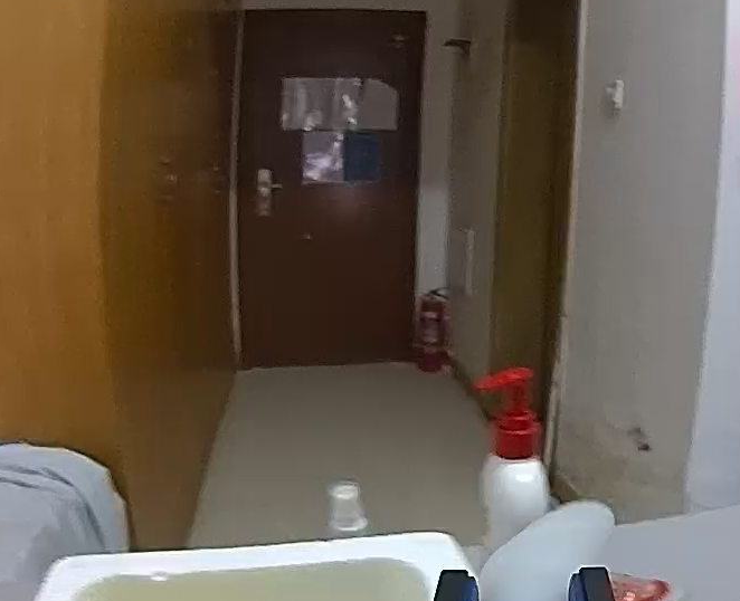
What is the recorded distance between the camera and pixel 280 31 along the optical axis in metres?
3.722

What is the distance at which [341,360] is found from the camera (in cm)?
405.0

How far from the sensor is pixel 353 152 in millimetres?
3868

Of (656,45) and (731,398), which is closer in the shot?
(731,398)

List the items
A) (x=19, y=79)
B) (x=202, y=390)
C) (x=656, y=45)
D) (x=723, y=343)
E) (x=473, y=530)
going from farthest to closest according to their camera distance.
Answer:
(x=202, y=390) > (x=473, y=530) > (x=656, y=45) > (x=723, y=343) > (x=19, y=79)

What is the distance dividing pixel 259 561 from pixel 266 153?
371.6cm

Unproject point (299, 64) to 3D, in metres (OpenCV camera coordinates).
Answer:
(-0.445, -1.342, 3.760)

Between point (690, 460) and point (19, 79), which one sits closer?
point (19, 79)

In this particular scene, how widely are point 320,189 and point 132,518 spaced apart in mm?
2701

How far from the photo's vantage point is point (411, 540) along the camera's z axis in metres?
0.285

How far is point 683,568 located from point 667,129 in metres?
1.300

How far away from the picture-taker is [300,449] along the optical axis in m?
2.786

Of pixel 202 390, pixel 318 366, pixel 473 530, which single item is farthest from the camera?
pixel 318 366

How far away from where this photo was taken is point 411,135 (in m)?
3.881

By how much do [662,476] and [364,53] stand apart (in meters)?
3.009

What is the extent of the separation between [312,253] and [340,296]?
11.84 inches

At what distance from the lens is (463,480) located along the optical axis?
244.7cm

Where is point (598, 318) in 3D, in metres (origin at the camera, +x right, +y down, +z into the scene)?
(0.670, 0.047, 1.951)

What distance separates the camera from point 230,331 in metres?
3.763

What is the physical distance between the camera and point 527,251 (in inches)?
113.00

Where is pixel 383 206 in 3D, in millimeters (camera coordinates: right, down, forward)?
(69, -540, 3932)

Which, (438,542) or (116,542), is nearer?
(438,542)

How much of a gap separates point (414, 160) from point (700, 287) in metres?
2.664
